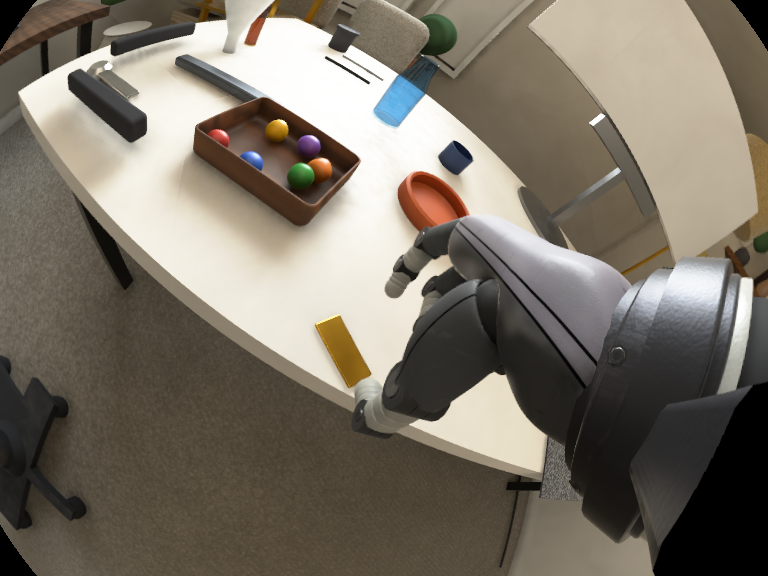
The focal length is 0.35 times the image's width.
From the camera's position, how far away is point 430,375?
82 millimetres

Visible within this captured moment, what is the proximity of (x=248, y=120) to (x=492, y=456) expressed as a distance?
50.2 centimetres

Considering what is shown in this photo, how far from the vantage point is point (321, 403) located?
0.888 meters

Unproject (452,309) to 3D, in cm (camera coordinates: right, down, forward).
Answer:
(2.0, 0.6, 7.8)

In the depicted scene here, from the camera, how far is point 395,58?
960 millimetres

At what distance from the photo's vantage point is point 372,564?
652 millimetres

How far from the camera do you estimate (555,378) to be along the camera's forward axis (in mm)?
45

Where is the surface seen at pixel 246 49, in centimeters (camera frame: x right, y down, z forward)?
(-27.8, -48.2, 34.8)

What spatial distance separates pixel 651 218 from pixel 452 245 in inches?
103.35

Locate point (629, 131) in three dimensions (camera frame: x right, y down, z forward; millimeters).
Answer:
(654, -417, 424)

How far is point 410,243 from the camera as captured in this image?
330 millimetres

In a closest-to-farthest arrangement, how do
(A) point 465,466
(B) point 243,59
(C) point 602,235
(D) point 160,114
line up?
1. (D) point 160,114
2. (B) point 243,59
3. (A) point 465,466
4. (C) point 602,235

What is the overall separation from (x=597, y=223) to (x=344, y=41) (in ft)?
7.288

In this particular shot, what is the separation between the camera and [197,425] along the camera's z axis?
626 millimetres

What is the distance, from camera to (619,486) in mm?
22

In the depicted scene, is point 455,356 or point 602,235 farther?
point 602,235

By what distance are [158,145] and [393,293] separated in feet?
0.956

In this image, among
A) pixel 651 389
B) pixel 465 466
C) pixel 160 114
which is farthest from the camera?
pixel 465 466

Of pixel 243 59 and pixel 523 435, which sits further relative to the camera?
pixel 243 59

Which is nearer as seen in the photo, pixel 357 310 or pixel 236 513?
pixel 357 310

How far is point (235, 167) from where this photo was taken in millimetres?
211

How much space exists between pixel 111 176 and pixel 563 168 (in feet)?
7.362

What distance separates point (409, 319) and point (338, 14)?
7.136 feet
